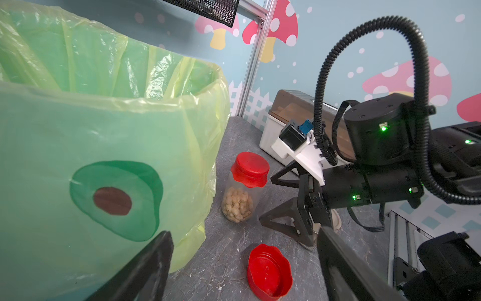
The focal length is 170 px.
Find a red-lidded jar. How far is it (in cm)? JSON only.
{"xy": [249, 169], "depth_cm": 29.2}
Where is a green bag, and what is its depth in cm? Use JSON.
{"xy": [114, 110], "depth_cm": 7.0}
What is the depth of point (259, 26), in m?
0.753
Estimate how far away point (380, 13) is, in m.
0.505
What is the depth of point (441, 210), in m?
0.484
